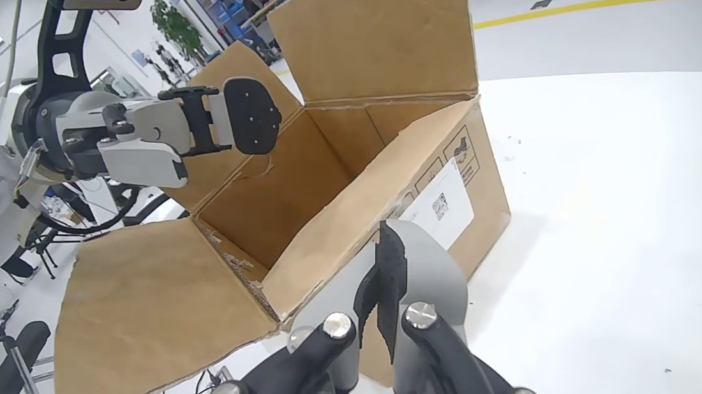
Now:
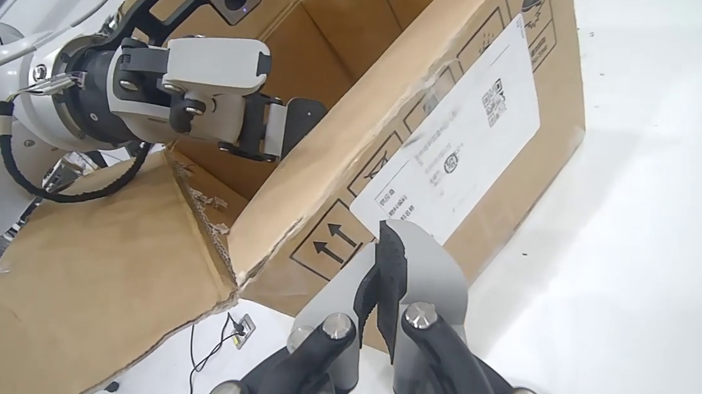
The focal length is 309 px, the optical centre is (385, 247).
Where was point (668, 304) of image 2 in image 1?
[563, 336]
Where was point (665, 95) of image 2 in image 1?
[565, 190]
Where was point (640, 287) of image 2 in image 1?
[545, 324]
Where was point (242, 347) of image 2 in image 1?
out of view
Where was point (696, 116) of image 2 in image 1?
[584, 205]
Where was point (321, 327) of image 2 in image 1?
on the gripper
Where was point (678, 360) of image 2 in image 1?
[570, 374]
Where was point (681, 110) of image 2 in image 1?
[575, 201]
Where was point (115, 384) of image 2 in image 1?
out of view
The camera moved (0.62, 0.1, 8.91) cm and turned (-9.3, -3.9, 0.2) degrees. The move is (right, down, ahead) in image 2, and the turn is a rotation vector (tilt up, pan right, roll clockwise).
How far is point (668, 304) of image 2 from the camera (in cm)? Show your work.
In image 1: (563, 336)
Lens distortion: too large to triangulate
Estimated depth: about 17.0 cm
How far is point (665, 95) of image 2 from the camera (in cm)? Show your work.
In image 1: (565, 190)
Lens distortion: too large to triangulate
Estimated depth: about 22.3 cm
